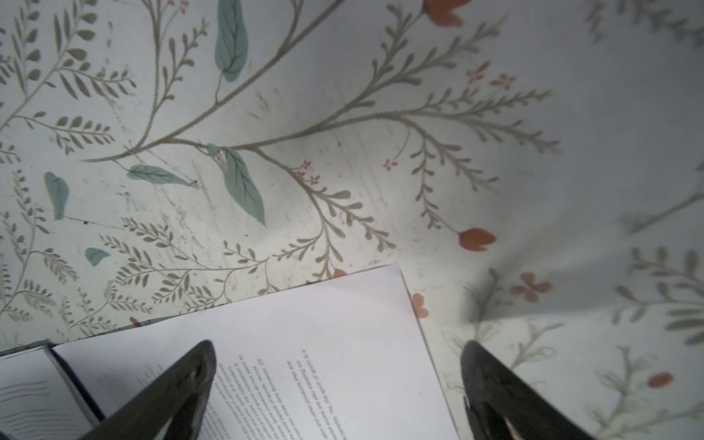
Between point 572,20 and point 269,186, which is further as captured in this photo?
point 269,186

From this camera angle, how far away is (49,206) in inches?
6.03

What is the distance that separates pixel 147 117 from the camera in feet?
0.37

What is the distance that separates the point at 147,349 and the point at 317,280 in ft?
0.49

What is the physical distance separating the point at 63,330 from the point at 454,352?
28.8cm

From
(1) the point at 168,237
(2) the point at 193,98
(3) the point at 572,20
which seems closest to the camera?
(3) the point at 572,20

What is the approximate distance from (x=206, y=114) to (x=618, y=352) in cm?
18.2

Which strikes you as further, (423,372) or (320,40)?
(423,372)

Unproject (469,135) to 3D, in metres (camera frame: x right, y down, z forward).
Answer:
(0.043, -0.025, 0.082)

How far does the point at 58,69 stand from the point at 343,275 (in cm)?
16.5

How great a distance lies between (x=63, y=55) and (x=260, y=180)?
110mm

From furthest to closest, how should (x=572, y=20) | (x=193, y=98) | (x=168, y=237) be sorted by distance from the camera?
1. (x=168, y=237)
2. (x=193, y=98)
3. (x=572, y=20)

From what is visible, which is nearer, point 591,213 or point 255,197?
point 591,213

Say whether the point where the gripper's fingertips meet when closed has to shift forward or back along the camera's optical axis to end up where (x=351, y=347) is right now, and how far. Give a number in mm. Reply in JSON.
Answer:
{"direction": "forward", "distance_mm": 29}

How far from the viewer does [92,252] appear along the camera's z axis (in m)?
0.16

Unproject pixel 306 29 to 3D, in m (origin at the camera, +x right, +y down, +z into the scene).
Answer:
(-0.011, -0.060, 0.085)

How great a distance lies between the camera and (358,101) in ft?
0.29

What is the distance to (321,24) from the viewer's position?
83mm

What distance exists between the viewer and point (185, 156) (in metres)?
0.12

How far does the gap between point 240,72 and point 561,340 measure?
157mm

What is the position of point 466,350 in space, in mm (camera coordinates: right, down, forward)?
(49, 49, 95)

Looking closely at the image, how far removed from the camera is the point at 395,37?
0.08m

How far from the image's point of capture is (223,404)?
0.555ft

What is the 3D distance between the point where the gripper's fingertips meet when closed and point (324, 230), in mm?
46

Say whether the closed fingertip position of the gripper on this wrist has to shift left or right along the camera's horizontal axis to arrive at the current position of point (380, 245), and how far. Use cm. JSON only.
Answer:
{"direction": "right", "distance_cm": 1.8}

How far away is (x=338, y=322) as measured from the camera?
0.12 m

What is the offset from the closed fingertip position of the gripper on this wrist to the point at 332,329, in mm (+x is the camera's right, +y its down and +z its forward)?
(-3, 3, 29)
